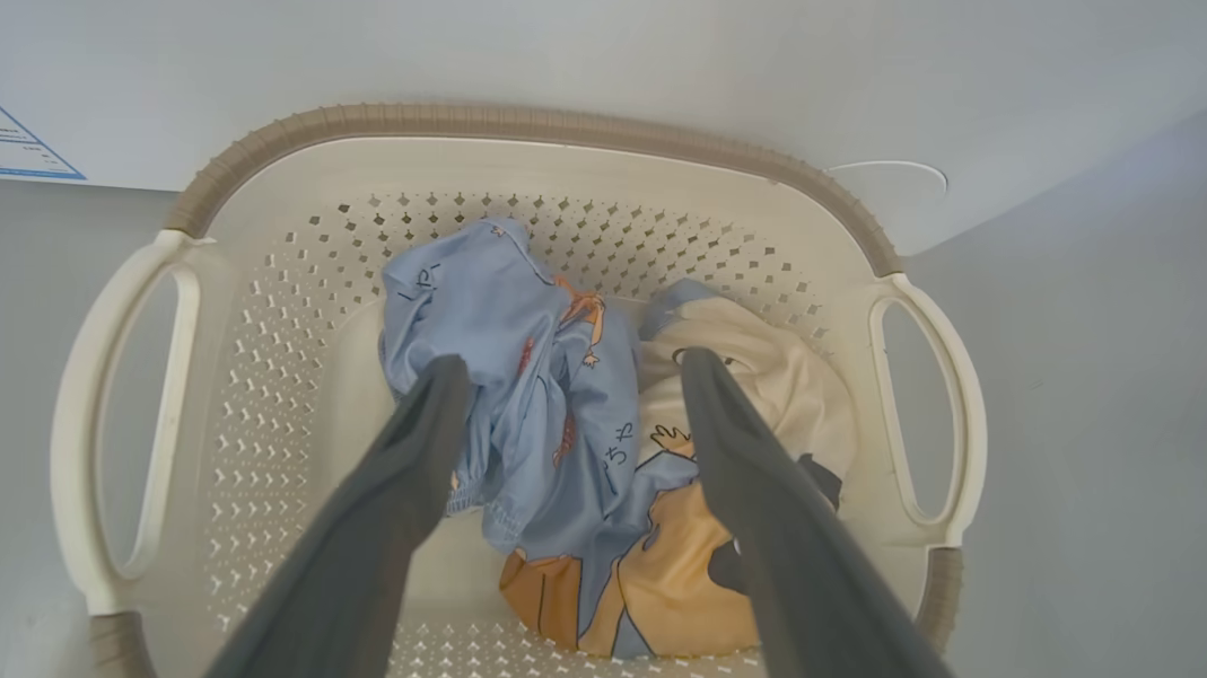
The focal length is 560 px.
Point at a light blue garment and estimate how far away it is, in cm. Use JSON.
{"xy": [479, 304], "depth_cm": 21.7}
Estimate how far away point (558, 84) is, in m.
0.214
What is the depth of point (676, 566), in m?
0.226
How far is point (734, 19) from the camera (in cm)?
18.4
